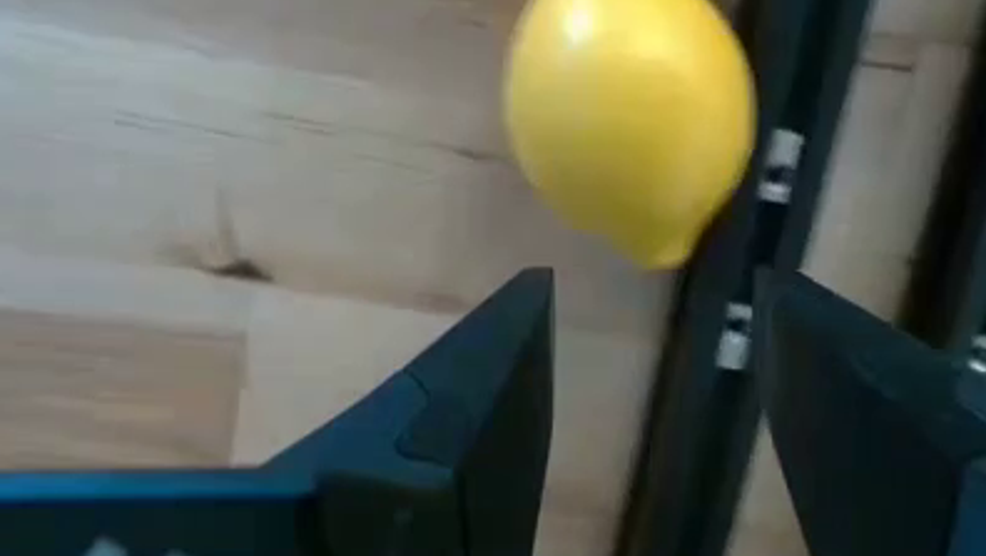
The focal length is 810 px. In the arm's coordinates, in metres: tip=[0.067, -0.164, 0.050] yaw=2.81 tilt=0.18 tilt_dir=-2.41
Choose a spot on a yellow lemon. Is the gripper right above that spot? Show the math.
Yellow lemon: pixel (631, 86)
Going straight down, the gripper lands at: (623, 228)
Gap right in the picture ≈ 0.001 m
Gap up in the picture ≈ 0.026 m
Picture right, in the arm's axes = (cos(yaw), sin(yaw)) = (cos(2.81), sin(2.81)) = (-0.946, 0.326)
Picture up, in the arm's axes = (-sin(yaw), cos(yaw)) = (-0.326, -0.946)
Move = gap right * picture right + gap up * picture up = 0.001 * (-0.946, 0.326) + 0.026 * (-0.326, -0.946) = (-0.009, -0.024) m
Goal = tip + move = (0.067, -0.164) + (-0.009, -0.024) = (0.058, -0.188) m
Distance to move = sqrt((-0.009)^2 + (-0.024)^2) = 0.026 m
Lined up (within 0.02 m)? 0.026 >= 0.02, so no
